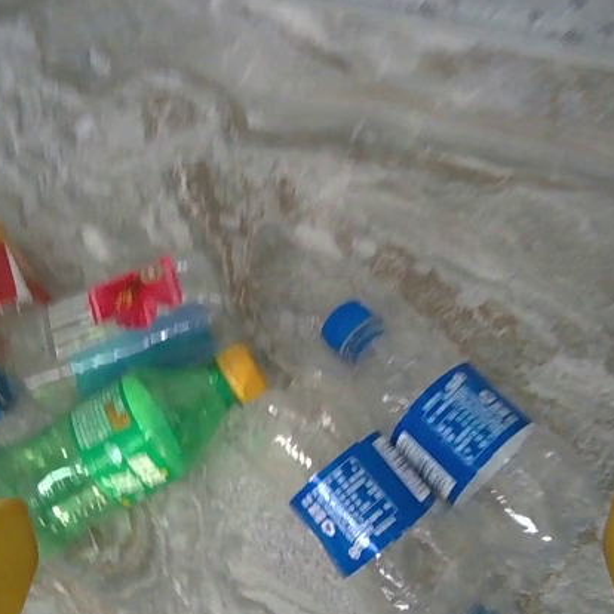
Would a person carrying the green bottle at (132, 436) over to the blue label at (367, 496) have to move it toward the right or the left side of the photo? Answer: right
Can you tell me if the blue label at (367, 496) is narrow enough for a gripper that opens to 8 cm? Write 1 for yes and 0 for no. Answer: 1
